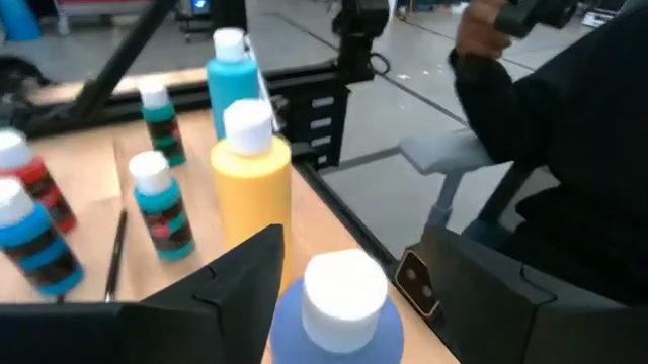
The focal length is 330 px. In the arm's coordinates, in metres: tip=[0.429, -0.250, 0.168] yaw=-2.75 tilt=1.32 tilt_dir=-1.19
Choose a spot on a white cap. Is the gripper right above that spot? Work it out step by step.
White cap: pixel (344, 294)
Spot straight below the gripper: (354, 256)
Offset right in the image ≈ -0.004 m
Offset up in the image ≈ -0.015 m
Image right, in the arm's axes = (cos(yaw), sin(yaw)) = (cos(-2.75), sin(-2.75)) = (-0.924, -0.382)
Image up, in the arm's axes = (-sin(yaw), cos(yaw)) = (0.382, -0.924)
Move = offset right × image right + offset up × image up = -0.004 × (-0.924, -0.382) + (-0.015) × (0.382, -0.924) = (-0.002, 0.015) m
Goal = tip + move = (0.429, -0.250) + (-0.002, 0.015) = (0.427, -0.235) m
Length of the move = √((-0.002)² + 0.015²) = 0.015 m
Lined up (within 0.02 m)? 0.015 < 0.02, so yes
